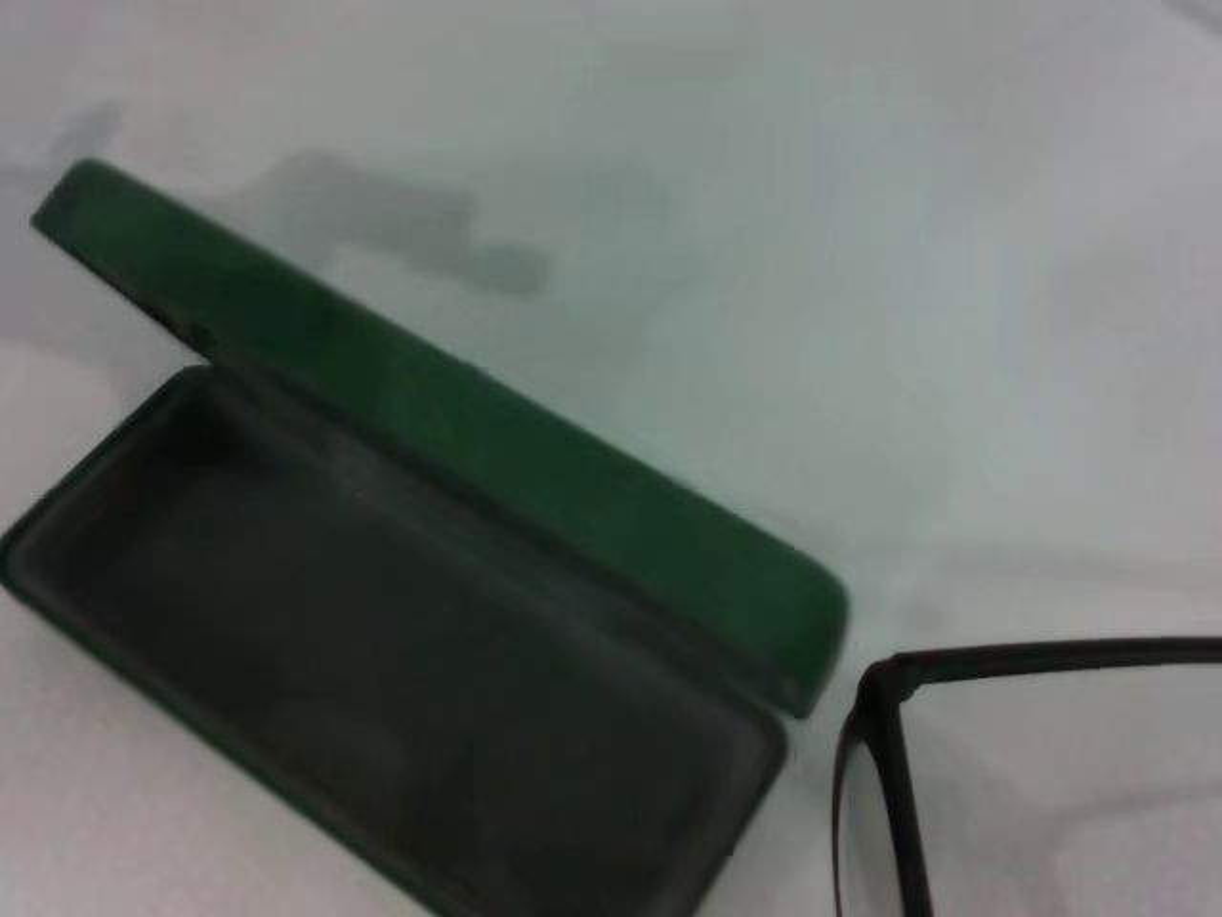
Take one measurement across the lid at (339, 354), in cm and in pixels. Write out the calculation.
True size ≈ 16.5 cm
Endpoints: (61, 183), (834, 658)
Size in the image = √((834 - 61)² + (658 - 183)²) = 907 px
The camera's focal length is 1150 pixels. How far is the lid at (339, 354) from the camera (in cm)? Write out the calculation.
Depth = focal length × true size / size in the image = 1150 × 16.5 / 907 = 20.9 cm
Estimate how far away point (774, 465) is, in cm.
28.6
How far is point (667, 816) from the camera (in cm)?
24.0
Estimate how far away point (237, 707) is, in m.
0.250
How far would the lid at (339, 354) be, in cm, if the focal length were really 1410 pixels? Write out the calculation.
Depth = focal length × true size / size in the image = 1410 × 16.5 / 907 = 25.7 cm
